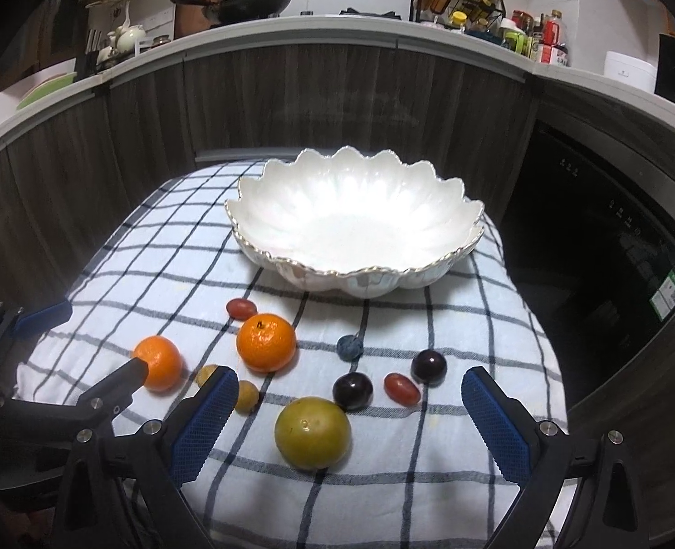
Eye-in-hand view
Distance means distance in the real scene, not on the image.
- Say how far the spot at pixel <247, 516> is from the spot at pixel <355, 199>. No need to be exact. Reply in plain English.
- approx 390 millimetres
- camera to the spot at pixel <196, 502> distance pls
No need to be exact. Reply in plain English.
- 119 millimetres from the camera.
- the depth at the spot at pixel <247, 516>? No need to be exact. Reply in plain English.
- Looks like 119 millimetres.
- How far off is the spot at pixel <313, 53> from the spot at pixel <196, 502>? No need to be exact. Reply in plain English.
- Roughly 820 millimetres in a straight line.
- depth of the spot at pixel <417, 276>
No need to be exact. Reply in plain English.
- Around 217 millimetres.
